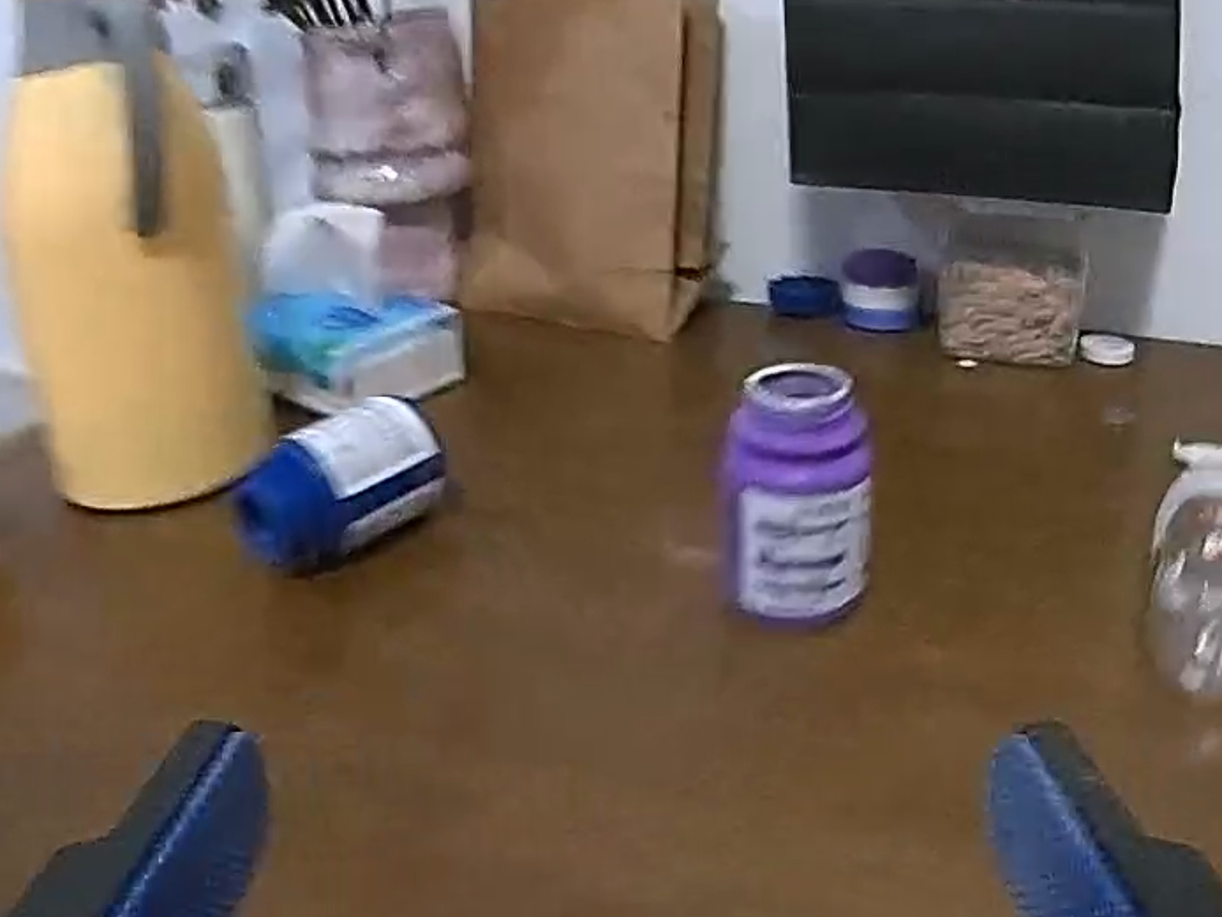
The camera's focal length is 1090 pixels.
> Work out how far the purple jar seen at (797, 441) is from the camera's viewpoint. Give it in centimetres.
42.2 cm
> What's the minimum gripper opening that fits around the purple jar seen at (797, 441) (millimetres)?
61 mm
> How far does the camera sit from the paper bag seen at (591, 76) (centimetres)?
76.5 cm
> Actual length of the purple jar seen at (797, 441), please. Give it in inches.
4.3 in
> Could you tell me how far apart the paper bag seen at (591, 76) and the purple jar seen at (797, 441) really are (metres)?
0.443 m
